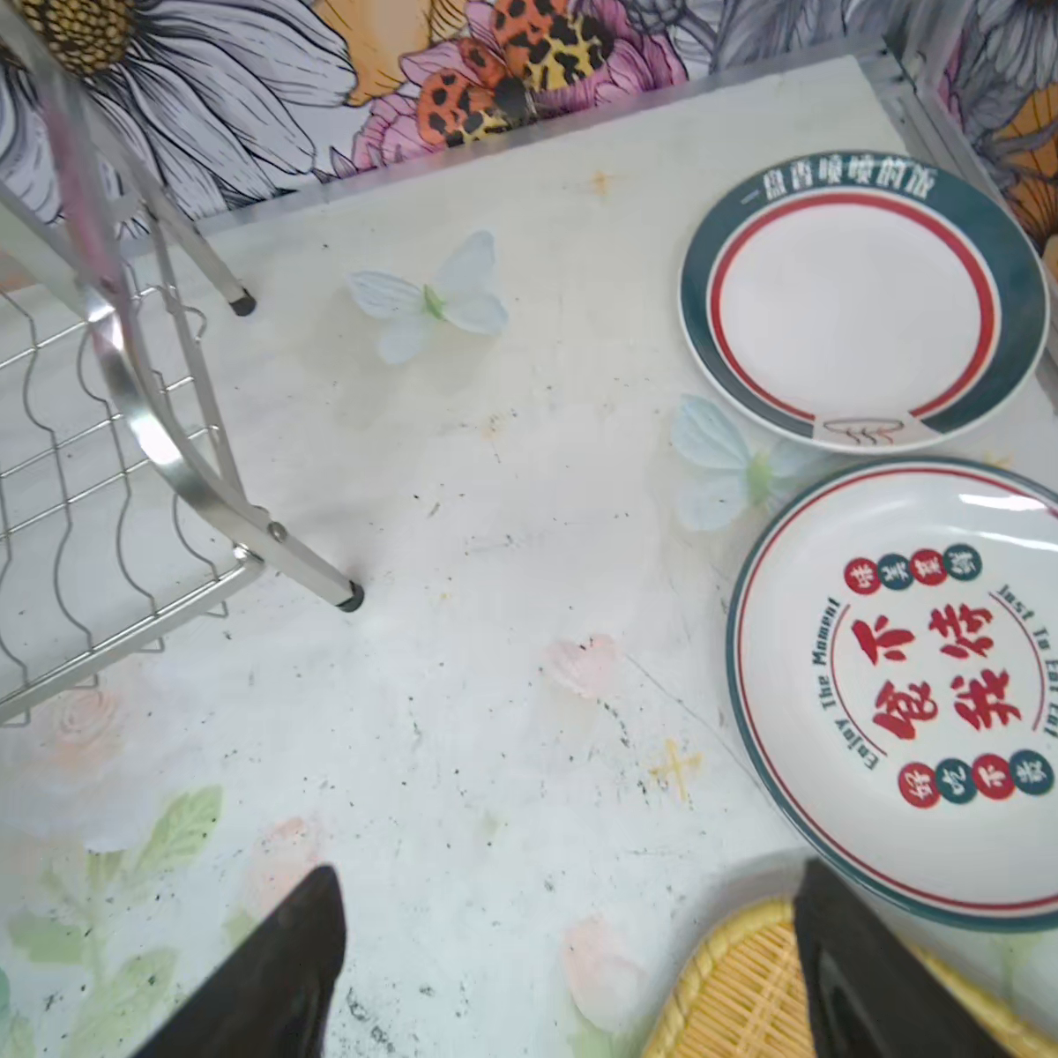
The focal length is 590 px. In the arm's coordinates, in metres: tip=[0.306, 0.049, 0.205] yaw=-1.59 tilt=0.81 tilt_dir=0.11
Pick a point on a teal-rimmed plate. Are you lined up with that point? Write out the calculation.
Teal-rimmed plate: pixel (865, 301)
Where the gripper would land if lowered vertically: (626, 815)
Error right in the image ≈ 0.153 m
Error up in the image ≈ 0.277 m
Image right, in the arm's axes = (cos(yaw), sin(yaw)) = (cos(-1.59), sin(-1.59)) = (-0.019, -1.000)
Image up, in the arm's axes = (-sin(yaw), cos(yaw)) = (1.000, -0.019)
Move = error right × image right + error up × image up = 0.153 × (-0.019, -1.000) + 0.277 × (1.000, -0.019) = (0.274, -0.158) m
Target = tip + move = (0.306, 0.049) + (0.274, -0.158) = (0.580, -0.109) m
Length of the move = √(0.274² + (-0.158)²) = 0.316 m
Lined up (within 0.02 m)? 0.316 ≥ 0.02, so no
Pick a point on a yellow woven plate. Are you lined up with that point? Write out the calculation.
Yellow woven plate: pixel (737, 989)
Where the gripper would land if lowered vertically: (626, 815)
Error right in the image ≈ 0.045 m
Error up in the image ≈ -0.059 m
Image right, in the arm's axes = (cos(yaw), sin(yaw)) = (cos(-1.59), sin(-1.59)) = (-0.019, -1.000)
Image up, in the arm's axes = (-sin(yaw), cos(yaw)) = (1.000, -0.019)
Move = error right × image right + error up × image up = 0.045 × (-0.019, -1.000) + (-0.059) × (1.000, -0.019) = (-0.060, -0.044) m
Target = tip + move = (0.306, 0.049) + (-0.060, -0.044) = (0.246, 0.005) m
Length of the move = √((-0.060)² + (-0.044)²) = 0.074 m
Lined up (within 0.02 m)? 0.074 ≥ 0.02, so no
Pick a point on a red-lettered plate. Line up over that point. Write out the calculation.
Red-lettered plate: pixel (966, 685)
Where the gripper would land if lowered vertically: (626, 815)
Error right in the image ≈ 0.168 m
Error up in the image ≈ 0.059 m
Image right, in the arm's axes = (cos(yaw), sin(yaw)) = (cos(-1.59), sin(-1.59)) = (-0.019, -1.000)
Image up, in the arm's axes = (-sin(yaw), cos(yaw)) = (1.000, -0.019)
Move = error right × image right + error up × image up = 0.168 × (-0.019, -1.000) + 0.059 × (1.000, -0.019) = (0.056, -0.169) m
Target = tip + move = (0.306, 0.049) + (0.056, -0.169) = (0.362, -0.120) m
Length of the move = √(0.056² + (-0.169)²) = 0.178 m
Lined up before the move (within 0.02 m)? 0.178 ≥ 0.02, so no
